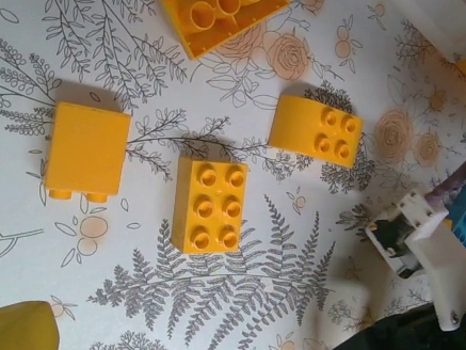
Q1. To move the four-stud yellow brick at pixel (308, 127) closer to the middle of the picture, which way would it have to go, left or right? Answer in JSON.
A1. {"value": "left"}

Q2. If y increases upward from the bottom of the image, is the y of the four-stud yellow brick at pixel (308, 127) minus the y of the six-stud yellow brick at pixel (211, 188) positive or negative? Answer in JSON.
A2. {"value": "positive"}

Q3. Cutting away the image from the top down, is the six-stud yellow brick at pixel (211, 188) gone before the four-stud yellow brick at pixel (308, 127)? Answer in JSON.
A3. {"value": "no"}

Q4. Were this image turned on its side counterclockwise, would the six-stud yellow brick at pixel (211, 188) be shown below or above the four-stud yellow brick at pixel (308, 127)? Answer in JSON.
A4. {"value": "below"}

